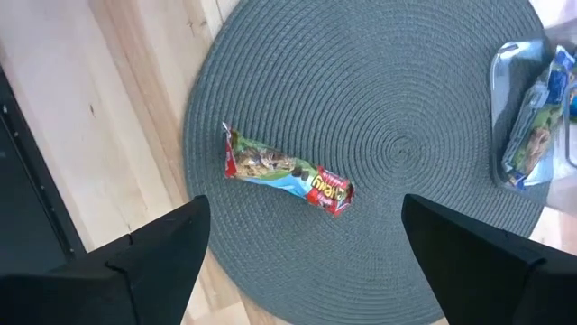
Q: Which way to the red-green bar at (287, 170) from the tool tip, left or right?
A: From what I can see, left.
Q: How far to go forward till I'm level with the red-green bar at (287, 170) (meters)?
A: Something like 0.11 m.
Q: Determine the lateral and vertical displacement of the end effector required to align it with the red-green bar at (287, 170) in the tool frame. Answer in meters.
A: It's 0.01 m left and 0.03 m down in the gripper's frame.
